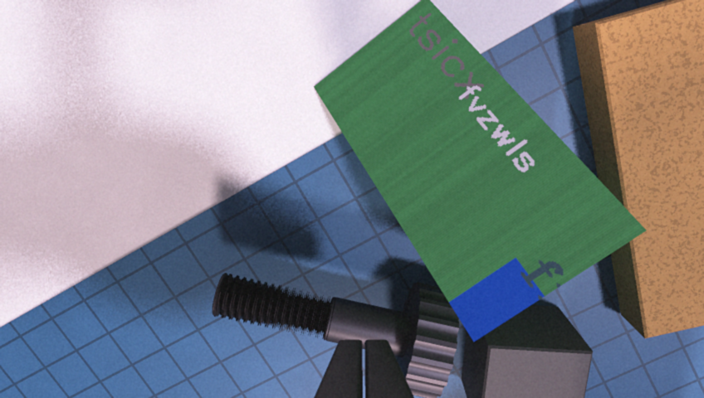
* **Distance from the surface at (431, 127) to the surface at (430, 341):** 6.8 centimetres
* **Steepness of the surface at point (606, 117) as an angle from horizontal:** 89 degrees
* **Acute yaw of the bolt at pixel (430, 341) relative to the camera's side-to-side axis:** 13 degrees
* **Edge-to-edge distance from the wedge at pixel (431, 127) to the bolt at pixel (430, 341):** 0.9 centimetres
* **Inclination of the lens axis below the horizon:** 75 degrees
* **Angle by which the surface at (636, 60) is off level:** 0 degrees
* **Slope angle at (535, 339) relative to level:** 90 degrees
